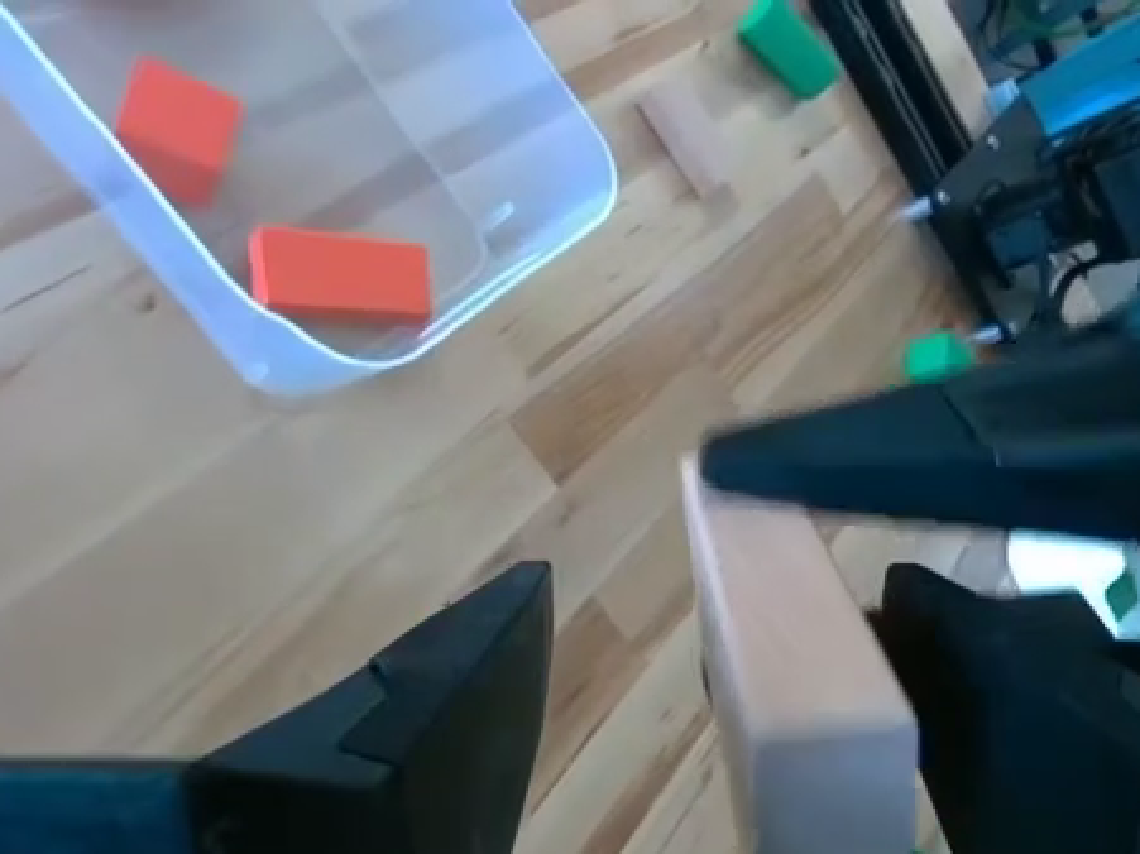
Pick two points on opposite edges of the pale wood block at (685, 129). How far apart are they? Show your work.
Actual span ~ 6.4 cm
Edge pixels: (658, 87), (725, 188)
Apparent span = sqrt((725 - 658)**2 + (188 - 87)**2) = 121 px
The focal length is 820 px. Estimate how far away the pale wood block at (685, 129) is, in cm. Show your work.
Distance = focal length * actual span / apparent span = 820 * 6.4 / 121 = 43.4 cm
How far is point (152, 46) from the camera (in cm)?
28.5
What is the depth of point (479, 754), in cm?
7.2
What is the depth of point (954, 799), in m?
0.089
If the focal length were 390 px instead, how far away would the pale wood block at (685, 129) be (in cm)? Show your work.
Distance = focal length * actual span / apparent span = 390 * 6.4 / 121 = 20.6 cm
